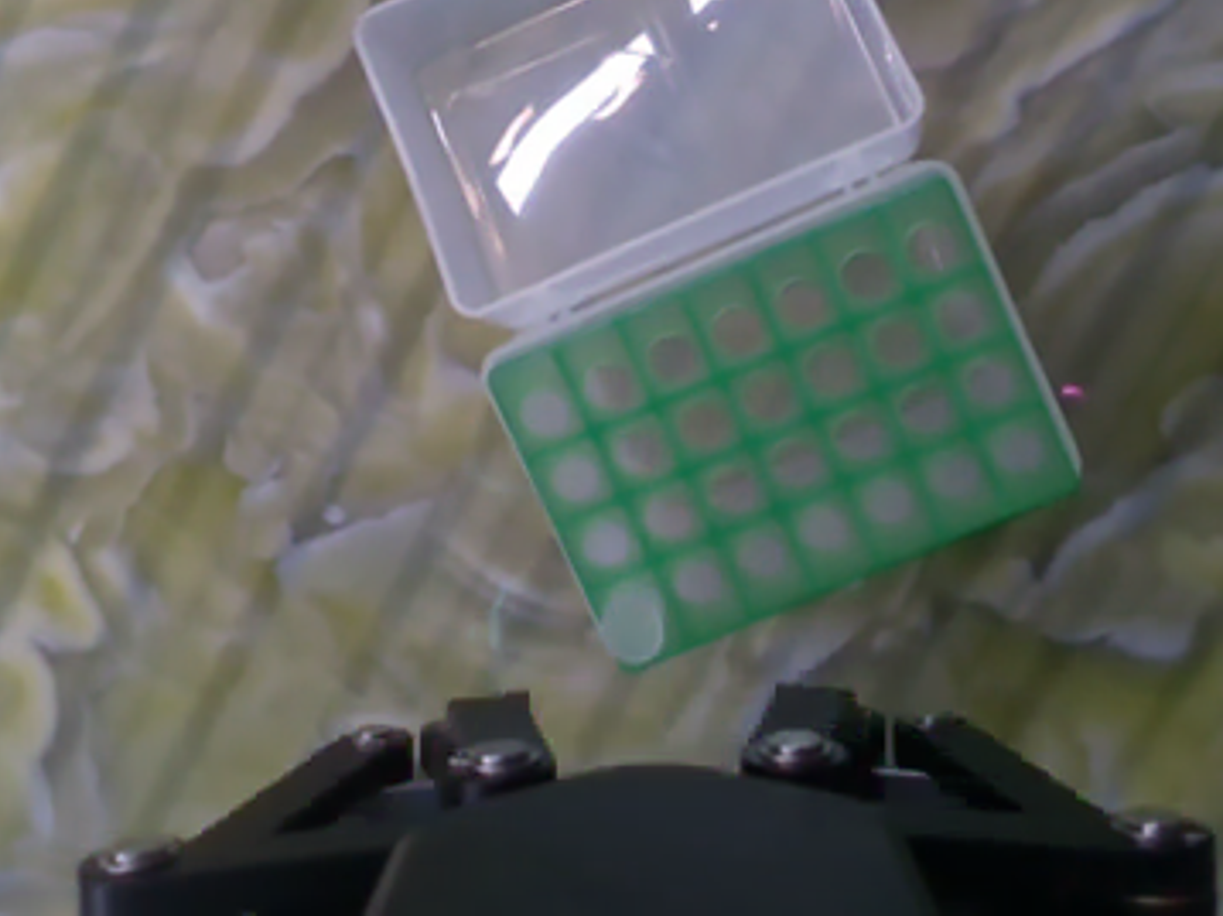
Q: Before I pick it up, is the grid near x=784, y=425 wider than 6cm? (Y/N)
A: Y.
